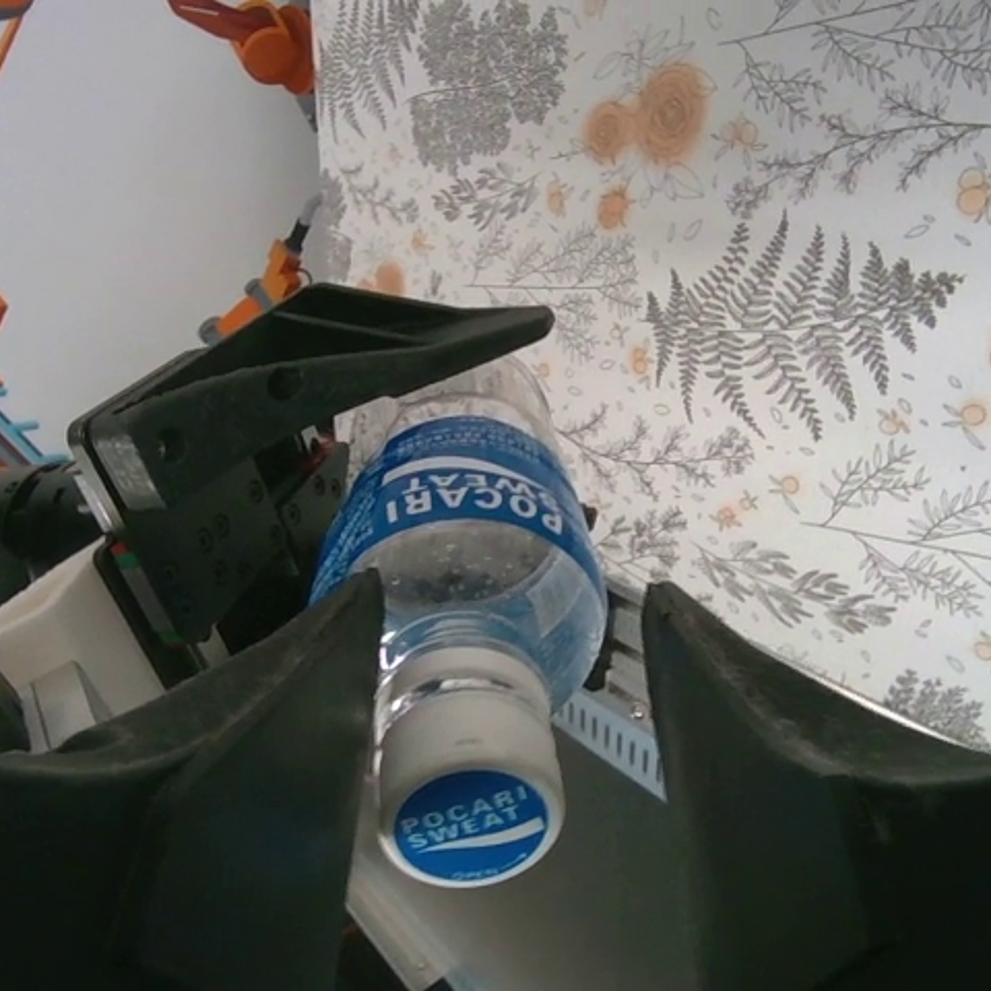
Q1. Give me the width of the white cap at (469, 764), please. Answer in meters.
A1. Around 0.028 meters.

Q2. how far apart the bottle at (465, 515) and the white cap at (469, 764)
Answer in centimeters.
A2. Around 5.1 centimeters.

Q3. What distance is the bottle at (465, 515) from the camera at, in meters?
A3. Around 0.157 meters.

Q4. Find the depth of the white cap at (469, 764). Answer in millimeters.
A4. Around 120 millimeters.

